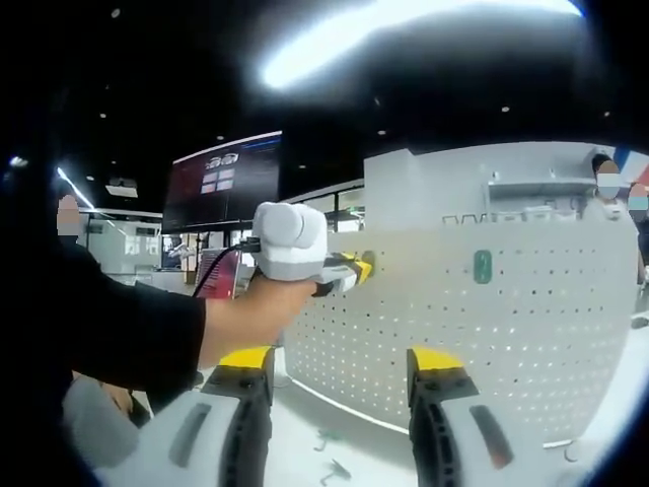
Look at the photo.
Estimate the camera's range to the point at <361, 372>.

Approximately 347mm.

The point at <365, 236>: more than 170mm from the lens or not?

Yes.

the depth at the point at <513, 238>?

Approximately 206mm.

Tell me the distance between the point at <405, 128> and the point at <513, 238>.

Approximately 2639mm.

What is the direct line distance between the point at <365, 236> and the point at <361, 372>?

Approximately 248mm.

